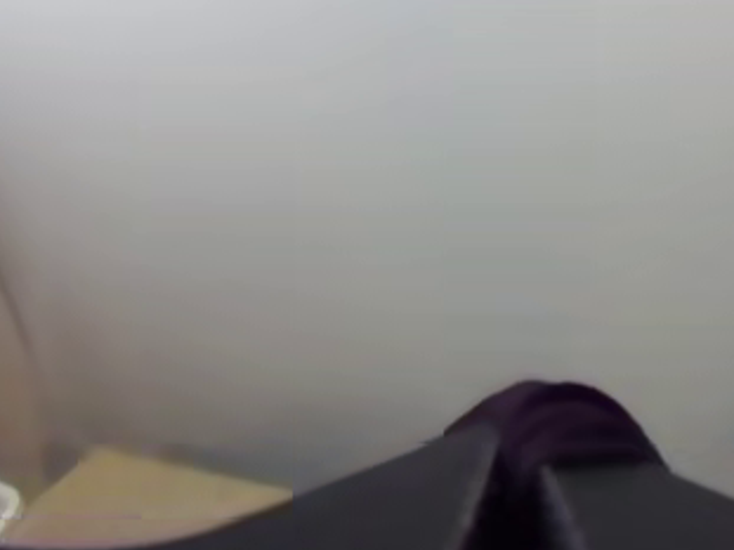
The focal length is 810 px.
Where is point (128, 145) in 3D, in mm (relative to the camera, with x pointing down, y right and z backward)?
(-142, -273, -885)

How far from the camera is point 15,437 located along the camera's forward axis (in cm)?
150.7

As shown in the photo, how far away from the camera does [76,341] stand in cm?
114.8

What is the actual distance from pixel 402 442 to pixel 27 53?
0.656 metres

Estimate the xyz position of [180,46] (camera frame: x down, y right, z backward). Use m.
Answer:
(-0.223, -0.191, -0.774)

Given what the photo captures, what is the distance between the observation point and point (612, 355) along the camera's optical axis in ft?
2.125

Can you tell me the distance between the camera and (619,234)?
0.597 m

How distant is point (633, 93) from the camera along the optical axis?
0.541 m

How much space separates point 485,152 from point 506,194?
3.8 cm

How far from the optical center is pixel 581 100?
566 millimetres

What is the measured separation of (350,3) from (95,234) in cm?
51.8

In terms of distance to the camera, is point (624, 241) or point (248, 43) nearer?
point (624, 241)

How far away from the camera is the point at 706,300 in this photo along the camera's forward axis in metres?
0.579

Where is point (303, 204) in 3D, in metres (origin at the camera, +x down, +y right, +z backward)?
(-0.066, -0.061, -0.766)

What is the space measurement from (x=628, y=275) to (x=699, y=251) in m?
0.062

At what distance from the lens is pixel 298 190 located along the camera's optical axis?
2.504ft

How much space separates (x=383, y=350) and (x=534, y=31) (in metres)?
0.354

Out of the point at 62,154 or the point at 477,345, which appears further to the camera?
the point at 62,154

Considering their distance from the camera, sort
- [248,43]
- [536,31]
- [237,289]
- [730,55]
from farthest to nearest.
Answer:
[237,289] > [248,43] > [536,31] > [730,55]

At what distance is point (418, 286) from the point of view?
73.0cm

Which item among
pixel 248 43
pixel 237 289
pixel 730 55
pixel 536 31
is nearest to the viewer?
pixel 730 55

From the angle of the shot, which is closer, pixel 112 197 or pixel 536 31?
pixel 536 31

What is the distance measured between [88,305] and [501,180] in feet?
2.228
